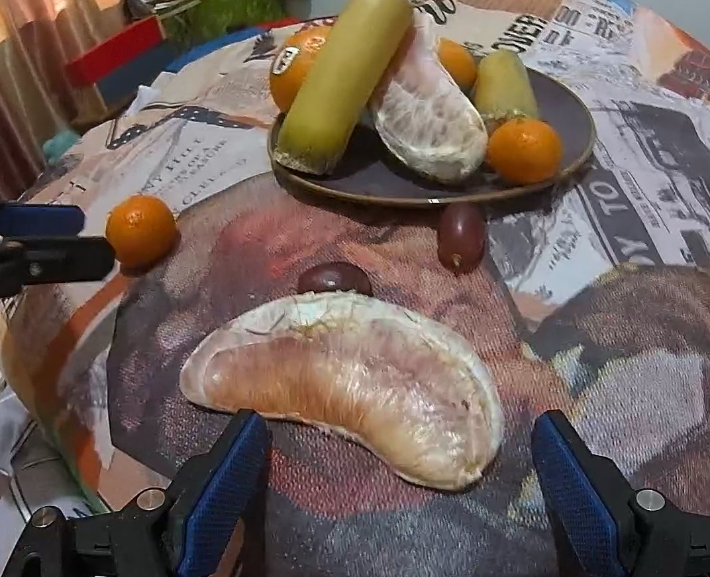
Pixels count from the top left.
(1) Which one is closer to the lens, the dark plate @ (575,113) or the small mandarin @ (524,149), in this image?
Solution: the small mandarin
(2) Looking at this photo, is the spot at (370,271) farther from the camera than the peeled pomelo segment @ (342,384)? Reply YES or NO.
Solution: YES
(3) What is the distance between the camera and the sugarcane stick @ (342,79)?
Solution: 18.3 centimeters
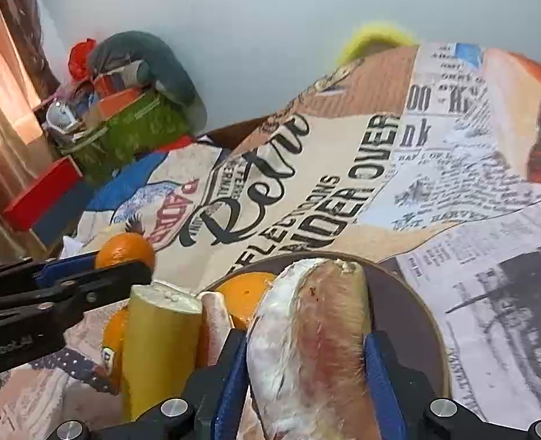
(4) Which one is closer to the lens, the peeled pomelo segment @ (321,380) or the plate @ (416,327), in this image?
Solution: the peeled pomelo segment
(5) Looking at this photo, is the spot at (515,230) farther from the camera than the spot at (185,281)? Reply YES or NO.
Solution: NO
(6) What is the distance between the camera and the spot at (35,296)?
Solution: 12.8 centimeters
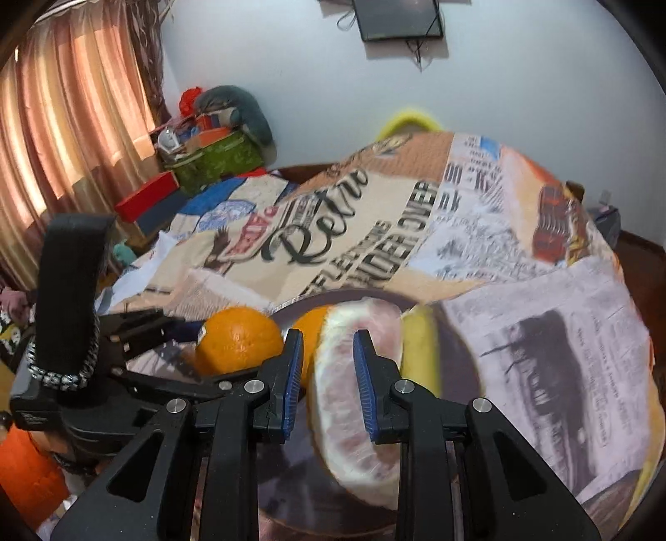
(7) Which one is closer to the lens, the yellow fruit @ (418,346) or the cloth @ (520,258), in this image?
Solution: the yellow fruit
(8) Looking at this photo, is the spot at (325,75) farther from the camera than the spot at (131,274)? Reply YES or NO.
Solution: YES
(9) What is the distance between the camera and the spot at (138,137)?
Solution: 118.7 centimeters
